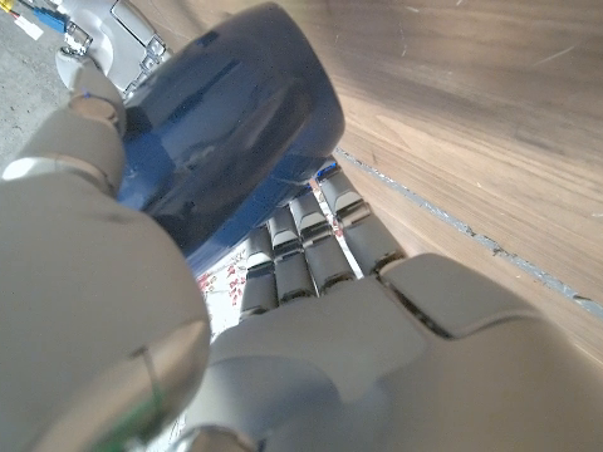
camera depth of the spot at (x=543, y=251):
0.210 m
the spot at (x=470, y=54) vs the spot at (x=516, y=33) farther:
the spot at (x=470, y=54)
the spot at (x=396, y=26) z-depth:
0.157 m
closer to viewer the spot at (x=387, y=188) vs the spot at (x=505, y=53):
the spot at (x=505, y=53)
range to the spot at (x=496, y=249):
0.253 m
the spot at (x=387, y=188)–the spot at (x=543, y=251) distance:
0.160 m
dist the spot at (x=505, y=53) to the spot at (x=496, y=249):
0.174 m
